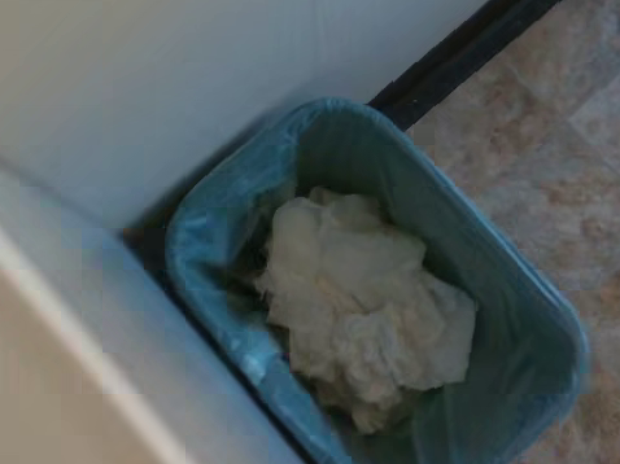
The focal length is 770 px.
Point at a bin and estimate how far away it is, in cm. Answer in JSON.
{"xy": [510, 395], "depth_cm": 75.7}
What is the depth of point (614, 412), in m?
1.059
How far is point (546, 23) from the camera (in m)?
1.164
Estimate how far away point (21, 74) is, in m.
0.421
